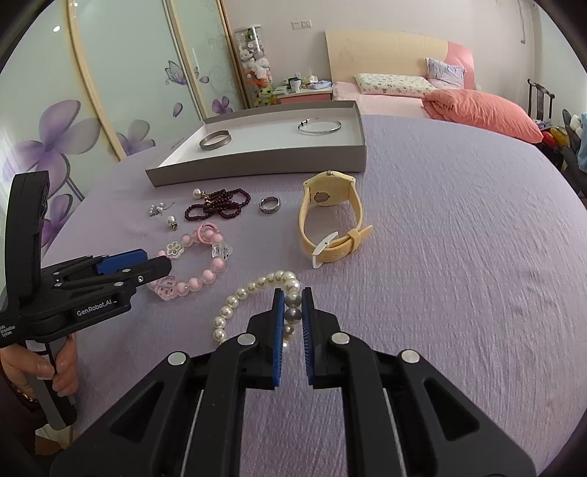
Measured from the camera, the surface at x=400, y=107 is 46 inches away.
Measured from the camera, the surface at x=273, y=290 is 6 inches away.
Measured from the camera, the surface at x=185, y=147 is 15 inches away.
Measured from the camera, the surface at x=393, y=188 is 9 inches away.
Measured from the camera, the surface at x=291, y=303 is 5 inches away.
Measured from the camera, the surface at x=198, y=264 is 8 inches away.
